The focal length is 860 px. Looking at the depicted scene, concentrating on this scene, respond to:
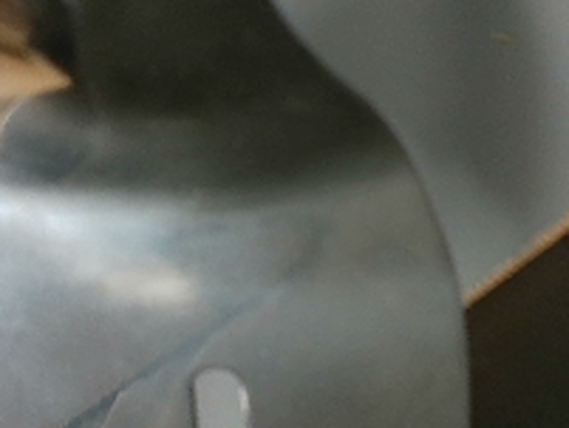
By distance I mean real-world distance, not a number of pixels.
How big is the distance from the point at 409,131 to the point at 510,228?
0.022 meters

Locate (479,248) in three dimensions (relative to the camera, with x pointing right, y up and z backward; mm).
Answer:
(29, -5, -127)

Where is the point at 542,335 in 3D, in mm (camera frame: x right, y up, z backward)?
(106, -50, -351)

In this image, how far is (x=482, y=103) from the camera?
115mm

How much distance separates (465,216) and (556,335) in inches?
9.51

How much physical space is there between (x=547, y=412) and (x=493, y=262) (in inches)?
8.37

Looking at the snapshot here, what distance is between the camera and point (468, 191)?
122 millimetres

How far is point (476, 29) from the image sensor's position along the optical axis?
110mm

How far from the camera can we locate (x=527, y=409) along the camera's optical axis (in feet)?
1.075

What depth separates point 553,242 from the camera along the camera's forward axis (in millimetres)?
390

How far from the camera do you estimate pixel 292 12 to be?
10.9 centimetres

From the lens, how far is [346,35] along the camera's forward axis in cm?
11.1

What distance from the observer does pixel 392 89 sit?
0.375 feet

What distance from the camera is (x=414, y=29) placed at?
0.110m

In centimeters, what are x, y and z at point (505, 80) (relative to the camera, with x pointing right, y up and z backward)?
(2.9, 1.8, -11.3)
